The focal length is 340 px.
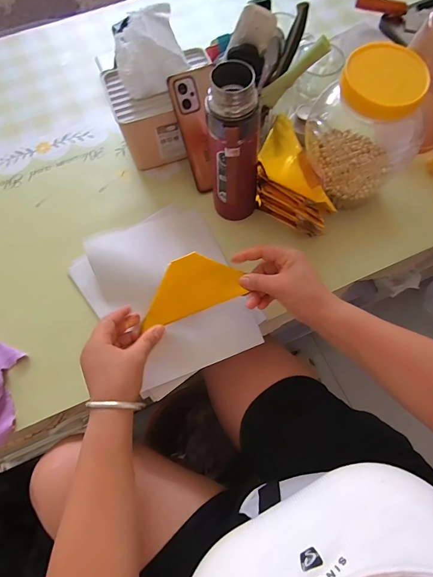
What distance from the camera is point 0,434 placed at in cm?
44.6

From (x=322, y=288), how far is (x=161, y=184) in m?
0.336

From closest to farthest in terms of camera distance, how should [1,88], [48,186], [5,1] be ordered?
1. [48,186]
2. [1,88]
3. [5,1]

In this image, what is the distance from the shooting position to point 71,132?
0.643 meters

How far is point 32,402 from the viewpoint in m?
0.471

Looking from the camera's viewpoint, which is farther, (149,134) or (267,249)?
(149,134)

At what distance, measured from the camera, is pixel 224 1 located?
77.5 cm

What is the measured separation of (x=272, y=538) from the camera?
0.890 feet

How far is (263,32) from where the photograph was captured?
1.558 ft

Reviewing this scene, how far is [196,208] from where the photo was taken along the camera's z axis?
56.8 cm

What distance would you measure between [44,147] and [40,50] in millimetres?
261

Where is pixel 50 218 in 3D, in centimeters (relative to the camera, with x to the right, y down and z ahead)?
(-27.3, -11.5, 58.6)

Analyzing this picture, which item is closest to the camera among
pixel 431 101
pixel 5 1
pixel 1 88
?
pixel 431 101

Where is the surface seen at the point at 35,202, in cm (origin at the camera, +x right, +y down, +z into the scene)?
(-29.9, -14.1, 58.9)

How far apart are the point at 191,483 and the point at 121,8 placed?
3.164 ft

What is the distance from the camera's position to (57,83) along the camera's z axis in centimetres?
69.7

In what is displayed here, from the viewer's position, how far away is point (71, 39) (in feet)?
2.471

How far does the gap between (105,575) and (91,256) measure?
381 millimetres

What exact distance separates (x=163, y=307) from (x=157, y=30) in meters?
0.383

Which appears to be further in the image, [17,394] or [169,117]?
[169,117]

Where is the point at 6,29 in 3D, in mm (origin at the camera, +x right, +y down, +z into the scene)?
(-603, -745, 1056)

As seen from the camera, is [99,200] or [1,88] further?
[1,88]

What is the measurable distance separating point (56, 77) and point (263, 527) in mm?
828
